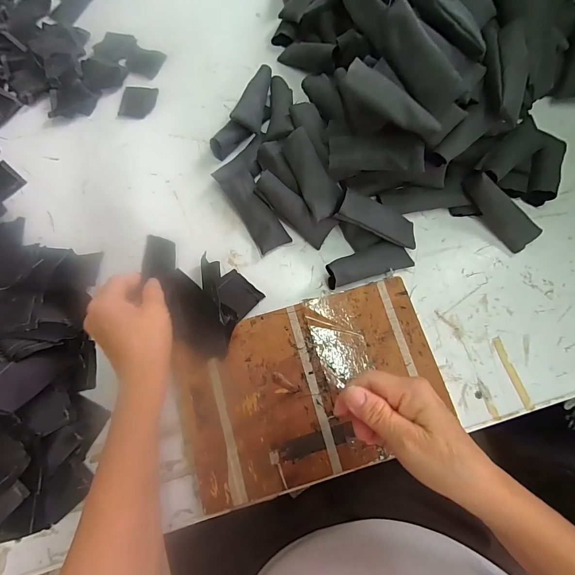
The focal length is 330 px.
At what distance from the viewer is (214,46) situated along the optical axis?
0.511 m

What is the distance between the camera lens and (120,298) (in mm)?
290

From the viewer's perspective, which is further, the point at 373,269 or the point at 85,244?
the point at 85,244

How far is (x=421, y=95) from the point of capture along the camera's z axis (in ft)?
1.060

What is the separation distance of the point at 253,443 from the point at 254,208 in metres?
0.263

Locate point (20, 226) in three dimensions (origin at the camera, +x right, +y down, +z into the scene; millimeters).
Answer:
(-346, -79, 423)

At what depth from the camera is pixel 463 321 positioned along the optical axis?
37.6 centimetres

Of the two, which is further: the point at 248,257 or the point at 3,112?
the point at 3,112

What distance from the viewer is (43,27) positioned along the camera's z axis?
50.4 cm

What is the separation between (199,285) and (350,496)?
318 mm

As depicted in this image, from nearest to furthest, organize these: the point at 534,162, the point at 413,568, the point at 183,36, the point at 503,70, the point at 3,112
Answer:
the point at 413,568 → the point at 503,70 → the point at 534,162 → the point at 3,112 → the point at 183,36

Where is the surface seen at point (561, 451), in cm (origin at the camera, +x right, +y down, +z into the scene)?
(55.8, 33.4, 66.6)

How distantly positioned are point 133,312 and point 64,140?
348 mm

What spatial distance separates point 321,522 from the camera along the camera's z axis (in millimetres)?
397

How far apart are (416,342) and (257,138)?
0.329 meters

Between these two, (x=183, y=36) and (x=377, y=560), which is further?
(x=183, y=36)

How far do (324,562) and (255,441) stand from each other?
128mm

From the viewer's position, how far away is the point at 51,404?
329mm

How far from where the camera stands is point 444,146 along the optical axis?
0.351 m

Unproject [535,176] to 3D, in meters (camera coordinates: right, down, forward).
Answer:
(0.312, -0.140, 0.412)

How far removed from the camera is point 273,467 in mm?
327

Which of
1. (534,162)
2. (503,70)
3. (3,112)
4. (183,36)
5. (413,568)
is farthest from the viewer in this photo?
(183,36)

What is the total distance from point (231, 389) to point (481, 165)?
0.385 m
